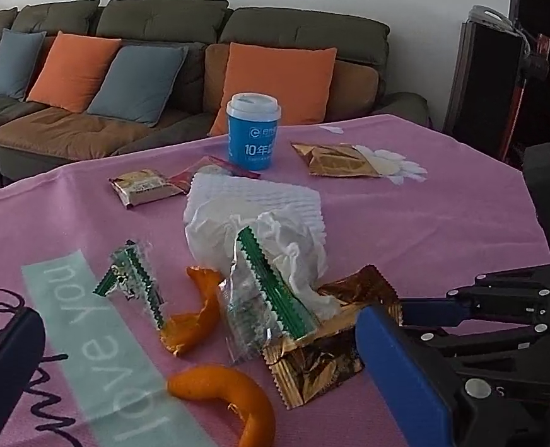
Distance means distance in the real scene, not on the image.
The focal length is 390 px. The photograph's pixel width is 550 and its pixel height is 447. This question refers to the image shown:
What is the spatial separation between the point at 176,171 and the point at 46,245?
158 millimetres

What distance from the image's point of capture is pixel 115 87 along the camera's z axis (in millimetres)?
1439

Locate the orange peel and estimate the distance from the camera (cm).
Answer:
(256, 410), 15.3 cm

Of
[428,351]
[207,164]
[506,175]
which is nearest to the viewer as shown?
[428,351]

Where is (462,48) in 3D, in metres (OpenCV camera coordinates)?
(0.786, -0.667, 1.307)

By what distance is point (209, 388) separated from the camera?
165 millimetres

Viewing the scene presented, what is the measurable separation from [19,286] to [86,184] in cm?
13.3

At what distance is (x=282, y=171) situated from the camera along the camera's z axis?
1.359 feet

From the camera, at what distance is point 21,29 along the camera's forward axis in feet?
5.56

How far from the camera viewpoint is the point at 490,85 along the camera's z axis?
48.56 inches

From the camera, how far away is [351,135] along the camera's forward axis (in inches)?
21.68

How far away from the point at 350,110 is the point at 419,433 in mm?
1386

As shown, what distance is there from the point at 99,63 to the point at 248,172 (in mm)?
1462

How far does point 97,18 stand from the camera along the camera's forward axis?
1.65 meters

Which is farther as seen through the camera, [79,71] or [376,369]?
[79,71]

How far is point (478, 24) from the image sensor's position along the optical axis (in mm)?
1130

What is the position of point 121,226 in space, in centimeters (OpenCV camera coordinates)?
(-11.8, 0.3, 28.3)

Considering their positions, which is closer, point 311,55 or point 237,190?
point 237,190
